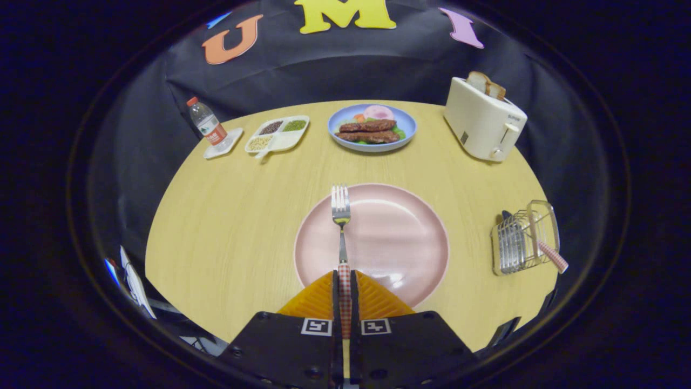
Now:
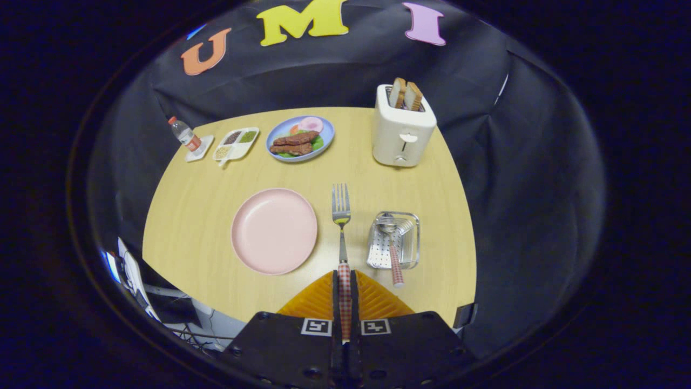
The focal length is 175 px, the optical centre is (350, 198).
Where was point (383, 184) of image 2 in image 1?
[483, 180]
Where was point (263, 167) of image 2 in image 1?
[327, 159]
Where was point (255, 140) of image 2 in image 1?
[306, 128]
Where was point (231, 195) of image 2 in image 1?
[281, 197]
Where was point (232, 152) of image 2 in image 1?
[274, 143]
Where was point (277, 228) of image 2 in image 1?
[377, 245]
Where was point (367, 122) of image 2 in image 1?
[439, 117]
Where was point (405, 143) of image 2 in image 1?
[504, 135]
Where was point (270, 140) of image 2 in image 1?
[333, 126]
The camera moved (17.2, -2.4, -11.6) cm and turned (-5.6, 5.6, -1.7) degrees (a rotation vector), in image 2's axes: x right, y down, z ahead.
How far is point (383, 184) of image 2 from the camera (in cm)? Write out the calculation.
In image 1: (483, 180)
Lens distortion: too large to triangulate
Estimated depth ≈ 42.0 cm
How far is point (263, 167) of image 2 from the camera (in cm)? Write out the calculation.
In image 1: (327, 159)
Lens distortion: too large to triangulate
Estimated depth ≈ 44.0 cm
